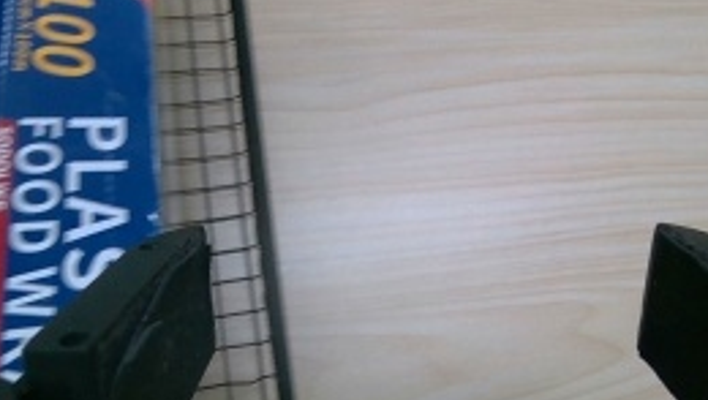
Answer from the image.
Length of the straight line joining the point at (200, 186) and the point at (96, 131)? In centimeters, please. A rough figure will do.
8 centimeters
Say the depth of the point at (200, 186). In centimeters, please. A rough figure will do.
24 centimeters
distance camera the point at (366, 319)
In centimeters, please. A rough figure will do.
24 centimeters
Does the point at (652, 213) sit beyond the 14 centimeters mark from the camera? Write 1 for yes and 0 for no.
1
